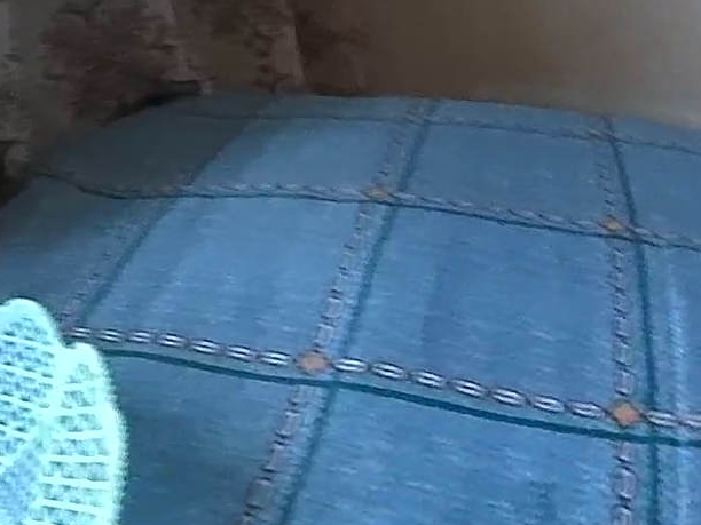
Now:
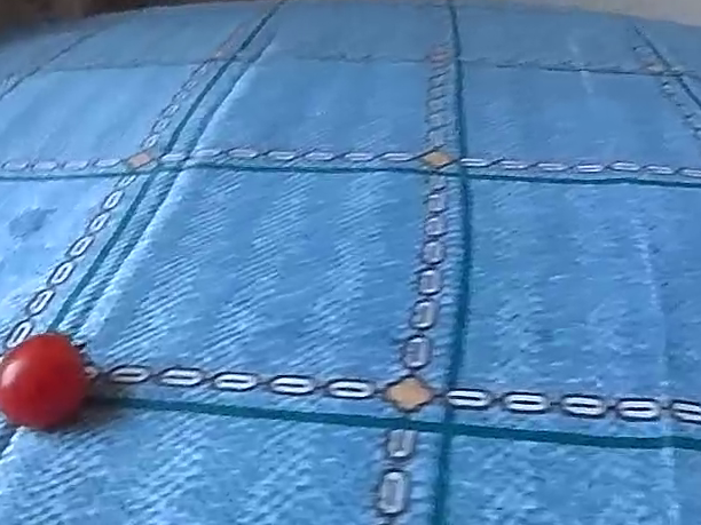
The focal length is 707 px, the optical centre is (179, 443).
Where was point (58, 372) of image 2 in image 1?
out of view
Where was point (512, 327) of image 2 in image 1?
out of view
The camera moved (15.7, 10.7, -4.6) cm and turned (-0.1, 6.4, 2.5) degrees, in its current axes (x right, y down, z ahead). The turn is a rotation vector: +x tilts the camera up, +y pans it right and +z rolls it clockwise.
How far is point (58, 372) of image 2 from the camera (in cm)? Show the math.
Same point in image 1: out of view, so can't triangulate
Depth ≈ 18.7 cm
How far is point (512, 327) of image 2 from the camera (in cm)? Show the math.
Same point in image 1: out of view, so can't triangulate
Depth ≈ 18.5 cm
